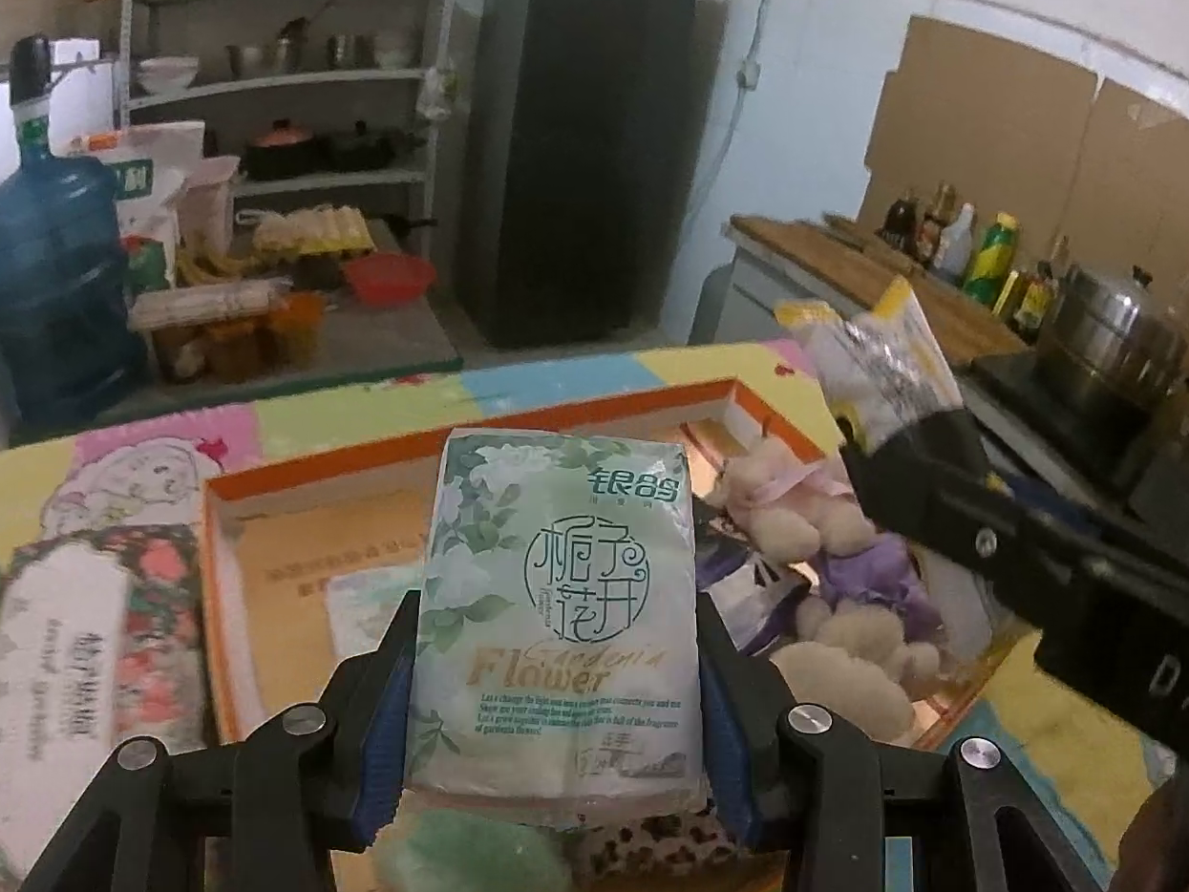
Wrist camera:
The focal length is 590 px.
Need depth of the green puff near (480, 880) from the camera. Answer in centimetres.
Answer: 11.8 centimetres.
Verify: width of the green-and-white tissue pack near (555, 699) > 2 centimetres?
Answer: Yes.
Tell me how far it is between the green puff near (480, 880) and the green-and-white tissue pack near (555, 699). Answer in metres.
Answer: 0.074 metres.
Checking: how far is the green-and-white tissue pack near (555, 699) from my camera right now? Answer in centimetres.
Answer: 9.0 centimetres.
